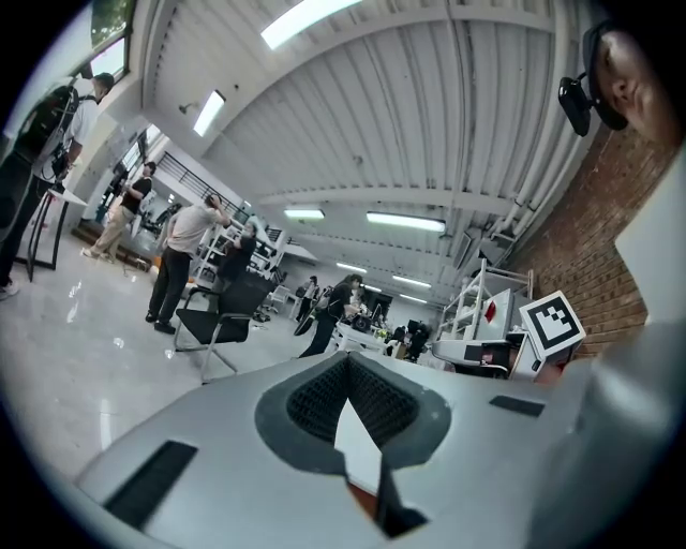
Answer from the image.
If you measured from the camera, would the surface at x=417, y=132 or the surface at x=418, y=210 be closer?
the surface at x=417, y=132
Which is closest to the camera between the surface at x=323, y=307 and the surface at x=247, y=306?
the surface at x=247, y=306
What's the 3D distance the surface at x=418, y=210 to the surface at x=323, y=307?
about 213 cm
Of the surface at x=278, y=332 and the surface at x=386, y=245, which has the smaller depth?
the surface at x=278, y=332
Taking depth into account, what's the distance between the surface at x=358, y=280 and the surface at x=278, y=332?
about 208 cm
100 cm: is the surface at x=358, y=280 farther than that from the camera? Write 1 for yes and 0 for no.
1
